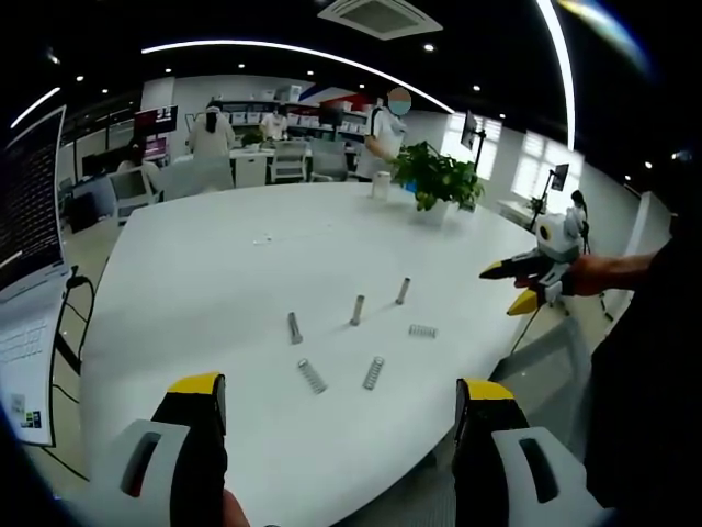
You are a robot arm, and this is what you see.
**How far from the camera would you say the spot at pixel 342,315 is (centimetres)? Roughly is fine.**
Approximately 40 centimetres.

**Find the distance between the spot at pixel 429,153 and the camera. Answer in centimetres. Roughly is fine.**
Approximately 82 centimetres.

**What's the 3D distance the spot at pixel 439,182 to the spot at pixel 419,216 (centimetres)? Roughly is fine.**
Approximately 20 centimetres.

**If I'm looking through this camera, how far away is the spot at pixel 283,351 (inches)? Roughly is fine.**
Approximately 13 inches.

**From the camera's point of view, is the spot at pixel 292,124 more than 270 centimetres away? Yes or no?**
Yes.

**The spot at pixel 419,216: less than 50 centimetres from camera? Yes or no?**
No.

